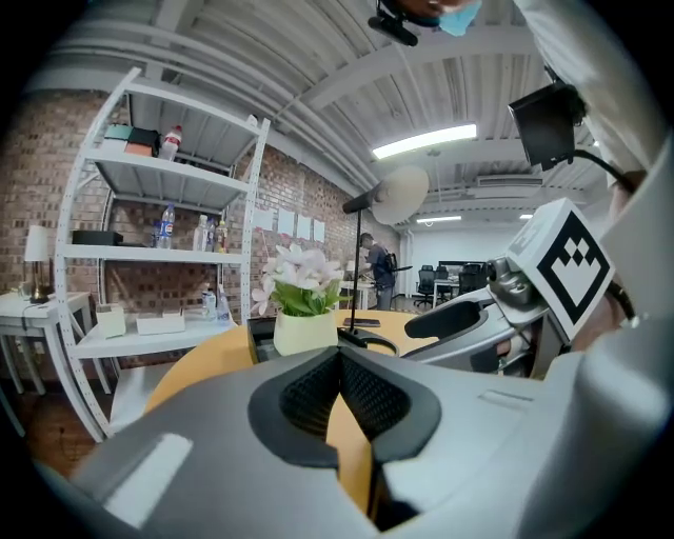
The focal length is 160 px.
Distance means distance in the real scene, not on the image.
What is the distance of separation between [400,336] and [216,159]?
1.771 metres

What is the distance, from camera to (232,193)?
838 mm

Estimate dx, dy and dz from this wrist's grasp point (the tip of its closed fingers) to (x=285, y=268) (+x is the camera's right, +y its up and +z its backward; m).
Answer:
(-0.085, 0.054, -0.130)

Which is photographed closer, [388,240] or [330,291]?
[330,291]

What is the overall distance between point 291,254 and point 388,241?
464.2cm

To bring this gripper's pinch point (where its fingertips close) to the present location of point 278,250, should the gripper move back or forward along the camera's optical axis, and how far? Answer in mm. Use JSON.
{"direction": "forward", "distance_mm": 124}

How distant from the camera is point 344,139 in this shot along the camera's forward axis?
6.666 feet

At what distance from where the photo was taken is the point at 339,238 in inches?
101.66

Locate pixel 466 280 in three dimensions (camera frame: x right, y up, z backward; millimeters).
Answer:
(2192, -186, -2233)

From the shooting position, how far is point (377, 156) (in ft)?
5.503

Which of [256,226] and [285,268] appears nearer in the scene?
[285,268]

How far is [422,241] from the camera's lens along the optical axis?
15.832 ft

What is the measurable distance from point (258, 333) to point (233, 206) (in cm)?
110.0

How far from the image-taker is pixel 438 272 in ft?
13.842

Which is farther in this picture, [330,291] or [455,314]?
[330,291]

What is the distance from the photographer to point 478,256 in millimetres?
3815

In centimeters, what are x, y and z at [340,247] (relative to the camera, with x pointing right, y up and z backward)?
(8.3, 36.1, -262.0)

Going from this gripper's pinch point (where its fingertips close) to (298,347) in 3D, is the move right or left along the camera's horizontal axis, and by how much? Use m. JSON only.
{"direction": "left", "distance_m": 0.070}

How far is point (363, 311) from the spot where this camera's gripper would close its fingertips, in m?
0.774

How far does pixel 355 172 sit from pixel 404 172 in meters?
2.408

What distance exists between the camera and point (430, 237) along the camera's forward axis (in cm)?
467.5

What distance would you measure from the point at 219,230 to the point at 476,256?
579.7 cm

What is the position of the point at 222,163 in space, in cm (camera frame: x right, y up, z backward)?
(-99.2, 93.3, -106.7)

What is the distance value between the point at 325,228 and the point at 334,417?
2.278m

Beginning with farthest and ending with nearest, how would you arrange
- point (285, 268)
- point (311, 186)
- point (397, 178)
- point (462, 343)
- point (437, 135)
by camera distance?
point (311, 186)
point (437, 135)
point (397, 178)
point (285, 268)
point (462, 343)

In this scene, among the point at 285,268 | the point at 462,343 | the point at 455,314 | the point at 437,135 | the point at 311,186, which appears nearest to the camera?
the point at 462,343

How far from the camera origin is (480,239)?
3.744 m
